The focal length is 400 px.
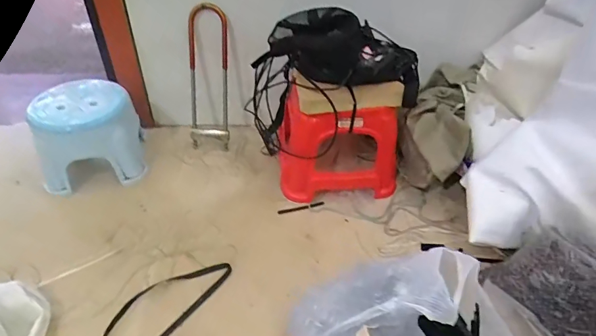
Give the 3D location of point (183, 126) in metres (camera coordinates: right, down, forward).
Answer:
(-0.365, -0.133, 1.283)

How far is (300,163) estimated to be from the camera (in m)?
1.003

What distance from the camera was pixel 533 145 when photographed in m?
1.021

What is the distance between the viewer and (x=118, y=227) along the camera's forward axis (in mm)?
980

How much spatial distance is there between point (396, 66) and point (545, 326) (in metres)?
0.637

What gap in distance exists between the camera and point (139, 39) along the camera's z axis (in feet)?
3.609

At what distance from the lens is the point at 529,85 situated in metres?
1.129

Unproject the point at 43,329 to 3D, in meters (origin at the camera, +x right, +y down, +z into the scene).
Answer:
(-0.479, 0.304, 0.755)

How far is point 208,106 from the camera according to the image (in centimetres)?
126.3

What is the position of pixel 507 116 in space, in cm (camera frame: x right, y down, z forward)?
(57.2, -14.1, 109.6)

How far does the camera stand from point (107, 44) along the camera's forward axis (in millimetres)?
1138

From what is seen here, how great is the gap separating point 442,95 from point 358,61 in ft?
1.208

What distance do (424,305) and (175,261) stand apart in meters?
0.580

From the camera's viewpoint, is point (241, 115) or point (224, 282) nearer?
point (224, 282)

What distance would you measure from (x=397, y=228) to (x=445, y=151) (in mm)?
228

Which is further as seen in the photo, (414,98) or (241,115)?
(241,115)

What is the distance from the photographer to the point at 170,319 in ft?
2.593

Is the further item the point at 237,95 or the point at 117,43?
the point at 237,95

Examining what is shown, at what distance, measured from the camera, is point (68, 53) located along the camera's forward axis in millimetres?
1984

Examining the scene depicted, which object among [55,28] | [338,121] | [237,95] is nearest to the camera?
[338,121]

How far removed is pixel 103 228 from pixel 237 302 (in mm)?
396

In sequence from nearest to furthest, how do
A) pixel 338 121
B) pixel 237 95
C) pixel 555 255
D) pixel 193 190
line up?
1. pixel 555 255
2. pixel 338 121
3. pixel 193 190
4. pixel 237 95

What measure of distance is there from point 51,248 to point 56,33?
58.03 inches
